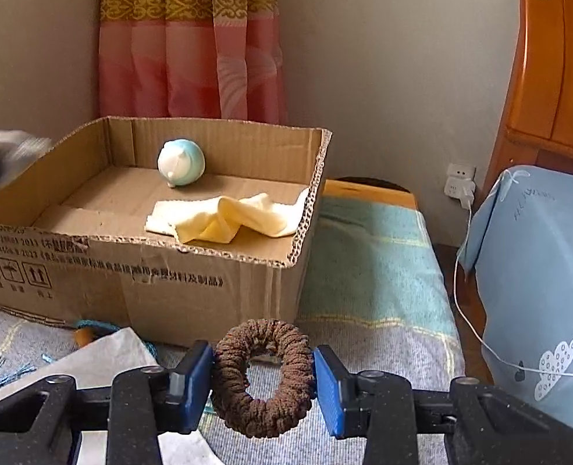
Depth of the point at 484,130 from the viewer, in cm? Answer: I'd estimate 111.0 cm.
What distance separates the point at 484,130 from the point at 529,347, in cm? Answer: The distance is about 67.5 cm.
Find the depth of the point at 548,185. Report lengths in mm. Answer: Depth: 849 mm.
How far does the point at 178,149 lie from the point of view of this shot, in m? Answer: Looks like 0.398 m.
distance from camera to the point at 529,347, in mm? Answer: Looks like 661 mm.
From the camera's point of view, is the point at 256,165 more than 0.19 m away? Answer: yes
